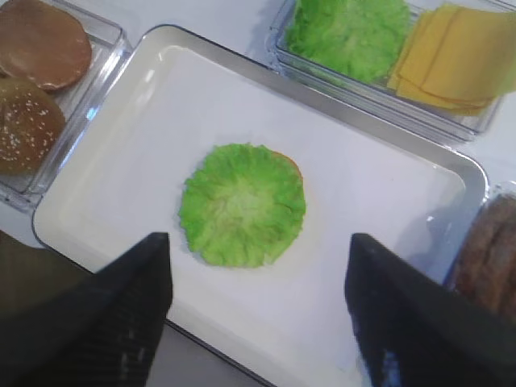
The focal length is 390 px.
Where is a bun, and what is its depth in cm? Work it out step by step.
Location: (31, 117)
Edges: (32, 84), (32, 171)
Apparent size = 171 - 84 = 87 px
Physical size ~ 8.5 cm
Distance from the camera = focal length * physical size / apparent size = 390 * 8.5 / 87 = 38.1 cm
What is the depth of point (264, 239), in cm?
36.0
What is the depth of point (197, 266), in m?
0.38
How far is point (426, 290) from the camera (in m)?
0.08
